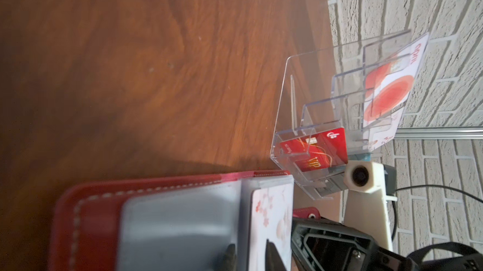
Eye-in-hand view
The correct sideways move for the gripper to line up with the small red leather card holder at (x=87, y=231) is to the left.
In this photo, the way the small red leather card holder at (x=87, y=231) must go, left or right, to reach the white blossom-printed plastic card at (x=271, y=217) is right.
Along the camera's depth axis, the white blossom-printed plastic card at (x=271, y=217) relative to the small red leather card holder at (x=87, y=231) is farther.
